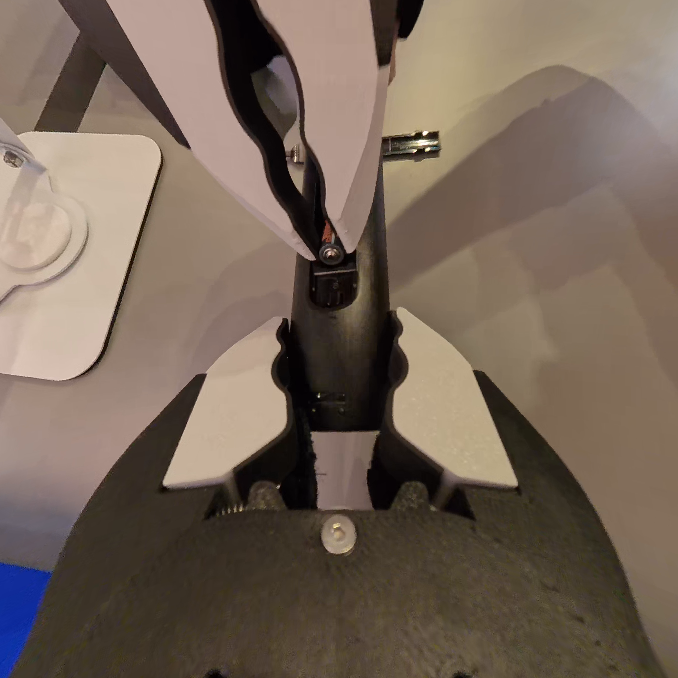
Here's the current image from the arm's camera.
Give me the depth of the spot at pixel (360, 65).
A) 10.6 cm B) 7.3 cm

B)

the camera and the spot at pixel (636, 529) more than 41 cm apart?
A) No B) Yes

A)

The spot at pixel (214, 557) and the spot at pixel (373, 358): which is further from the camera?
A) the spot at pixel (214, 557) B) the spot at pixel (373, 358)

B)

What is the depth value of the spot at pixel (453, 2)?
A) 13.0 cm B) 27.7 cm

B)

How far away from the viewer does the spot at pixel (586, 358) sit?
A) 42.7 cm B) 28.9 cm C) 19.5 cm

C)

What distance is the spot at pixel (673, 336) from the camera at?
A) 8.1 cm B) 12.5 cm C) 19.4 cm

C)

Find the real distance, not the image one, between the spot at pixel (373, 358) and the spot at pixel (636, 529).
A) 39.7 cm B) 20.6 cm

B)

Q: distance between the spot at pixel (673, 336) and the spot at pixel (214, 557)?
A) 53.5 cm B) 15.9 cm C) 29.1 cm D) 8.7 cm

C)

